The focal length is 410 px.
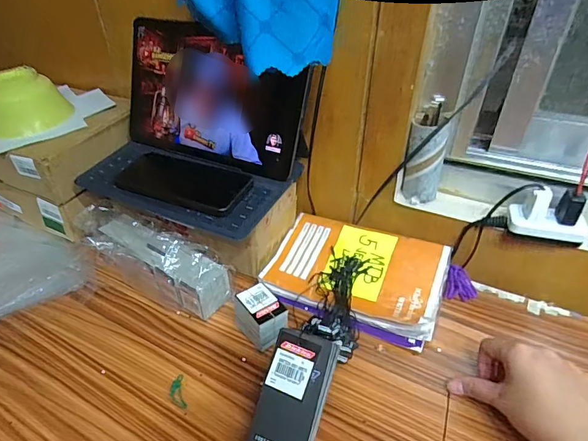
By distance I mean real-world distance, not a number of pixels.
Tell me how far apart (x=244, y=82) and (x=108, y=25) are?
264 millimetres

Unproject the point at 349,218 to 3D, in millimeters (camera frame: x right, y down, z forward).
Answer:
(75, -2, 598)

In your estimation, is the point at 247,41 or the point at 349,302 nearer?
the point at 247,41

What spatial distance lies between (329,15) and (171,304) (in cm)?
36.4

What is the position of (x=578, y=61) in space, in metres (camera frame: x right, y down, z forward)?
(0.289, -0.163, 0.477)

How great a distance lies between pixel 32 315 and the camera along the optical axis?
0.47 m

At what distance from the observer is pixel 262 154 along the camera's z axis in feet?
1.71

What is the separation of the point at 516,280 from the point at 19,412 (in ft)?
1.93

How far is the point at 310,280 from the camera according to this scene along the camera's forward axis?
0.52 m

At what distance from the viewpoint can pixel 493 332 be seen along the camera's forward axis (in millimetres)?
486

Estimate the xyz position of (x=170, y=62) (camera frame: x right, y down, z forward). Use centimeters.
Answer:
(-16.8, -21.4, 54.3)

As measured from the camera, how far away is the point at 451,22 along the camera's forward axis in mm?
458

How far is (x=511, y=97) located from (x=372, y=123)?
153 mm

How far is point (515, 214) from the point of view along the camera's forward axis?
0.50m

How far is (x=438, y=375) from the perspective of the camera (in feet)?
1.44

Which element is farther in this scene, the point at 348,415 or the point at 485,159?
the point at 485,159

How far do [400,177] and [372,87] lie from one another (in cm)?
12.5

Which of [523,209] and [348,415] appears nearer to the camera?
[348,415]

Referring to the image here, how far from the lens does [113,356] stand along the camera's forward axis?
44.2cm

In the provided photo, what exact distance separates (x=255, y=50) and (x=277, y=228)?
0.825ft

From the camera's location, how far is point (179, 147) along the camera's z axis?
57.7cm

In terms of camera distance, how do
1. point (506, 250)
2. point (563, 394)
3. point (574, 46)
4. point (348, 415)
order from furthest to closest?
point (506, 250) > point (574, 46) > point (348, 415) > point (563, 394)

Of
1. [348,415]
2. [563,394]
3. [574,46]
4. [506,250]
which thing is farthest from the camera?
[506,250]
